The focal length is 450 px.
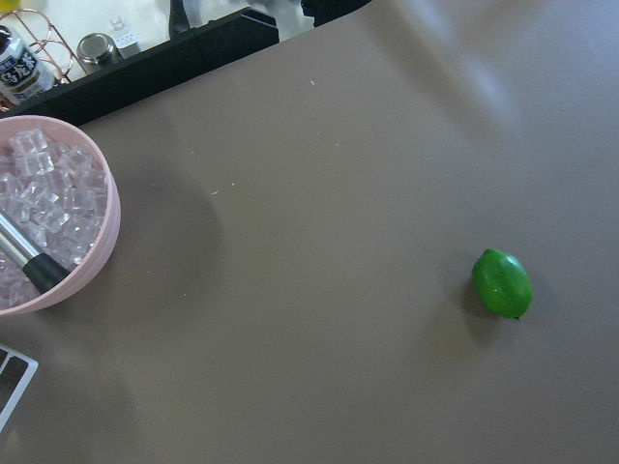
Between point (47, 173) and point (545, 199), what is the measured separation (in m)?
0.533

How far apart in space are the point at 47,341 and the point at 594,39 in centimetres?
75.1

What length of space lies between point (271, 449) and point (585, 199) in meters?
0.438

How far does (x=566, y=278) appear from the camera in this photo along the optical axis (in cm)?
48.4

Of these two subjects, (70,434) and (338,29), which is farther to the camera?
(338,29)

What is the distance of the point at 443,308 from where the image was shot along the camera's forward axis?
47.6cm

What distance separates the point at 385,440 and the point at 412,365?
76 mm

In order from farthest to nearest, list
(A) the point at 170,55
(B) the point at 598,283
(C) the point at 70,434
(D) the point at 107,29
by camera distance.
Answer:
(D) the point at 107,29, (A) the point at 170,55, (B) the point at 598,283, (C) the point at 70,434

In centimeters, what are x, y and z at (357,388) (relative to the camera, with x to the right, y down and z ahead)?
(4.8, 15.4, 45.2)

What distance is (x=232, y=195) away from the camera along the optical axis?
0.520 metres

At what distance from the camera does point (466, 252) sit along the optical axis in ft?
1.624

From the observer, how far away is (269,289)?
485 millimetres

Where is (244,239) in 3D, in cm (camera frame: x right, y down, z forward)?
(-7.3, 0.5, 50.3)

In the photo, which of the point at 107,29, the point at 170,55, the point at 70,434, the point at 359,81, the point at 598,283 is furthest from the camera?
the point at 107,29

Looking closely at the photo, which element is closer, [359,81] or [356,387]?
[356,387]

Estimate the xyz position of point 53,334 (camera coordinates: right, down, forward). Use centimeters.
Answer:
(-26.9, 10.6, 47.2)

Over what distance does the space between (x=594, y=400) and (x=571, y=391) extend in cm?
2.3

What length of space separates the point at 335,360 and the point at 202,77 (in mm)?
382

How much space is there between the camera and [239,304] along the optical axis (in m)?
0.480

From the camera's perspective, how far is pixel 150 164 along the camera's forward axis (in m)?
0.533

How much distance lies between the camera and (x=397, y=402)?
0.447m

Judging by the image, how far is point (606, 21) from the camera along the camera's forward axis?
591 mm

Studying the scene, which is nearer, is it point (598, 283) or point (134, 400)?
point (134, 400)
